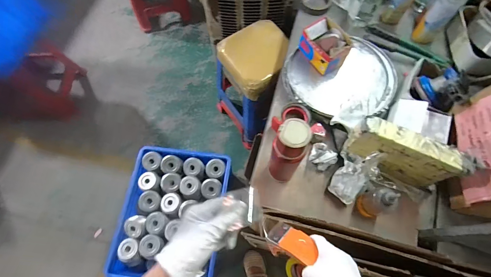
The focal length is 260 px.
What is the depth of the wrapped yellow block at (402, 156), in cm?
61.8
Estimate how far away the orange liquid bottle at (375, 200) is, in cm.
60.0
